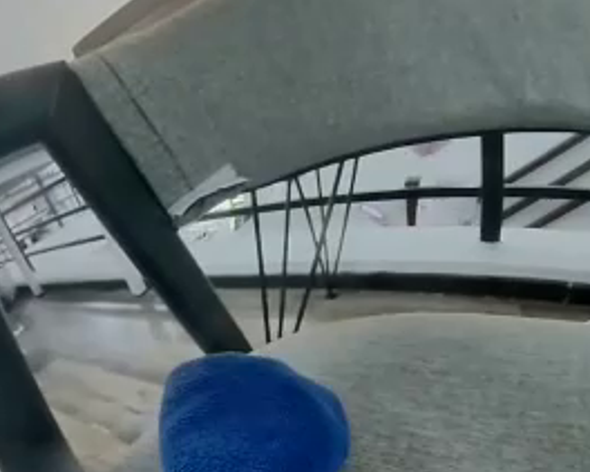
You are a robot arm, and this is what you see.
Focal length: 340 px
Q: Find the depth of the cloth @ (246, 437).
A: Roughly 9.0 centimetres.
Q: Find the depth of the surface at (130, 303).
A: Roughly 139.9 centimetres.
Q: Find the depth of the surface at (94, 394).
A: Roughly 83.1 centimetres.
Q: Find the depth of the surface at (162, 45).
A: Roughly 19.0 centimetres.
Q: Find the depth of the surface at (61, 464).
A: Roughly 11.8 centimetres.
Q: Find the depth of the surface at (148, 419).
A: Roughly 70.0 centimetres.
